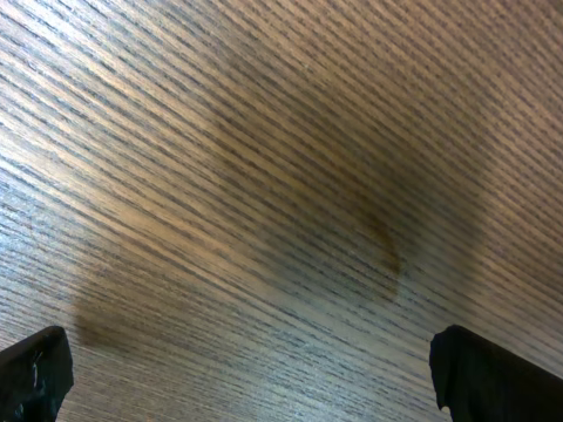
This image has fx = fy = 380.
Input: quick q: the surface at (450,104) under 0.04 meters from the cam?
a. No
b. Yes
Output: a. No
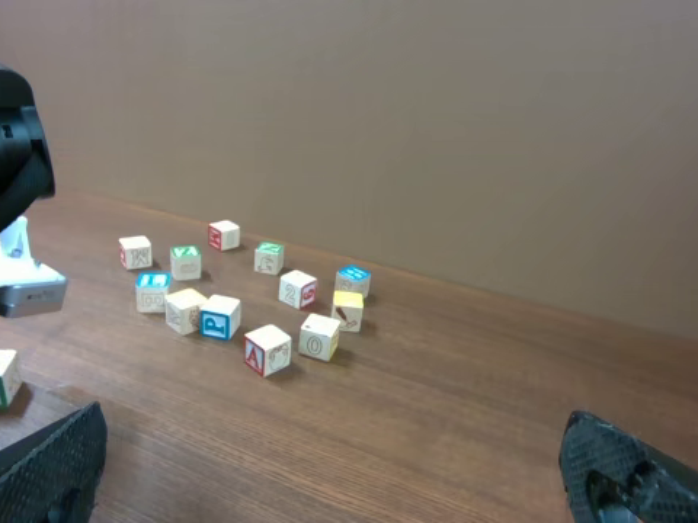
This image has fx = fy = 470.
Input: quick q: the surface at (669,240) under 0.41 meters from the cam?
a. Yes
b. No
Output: b. No
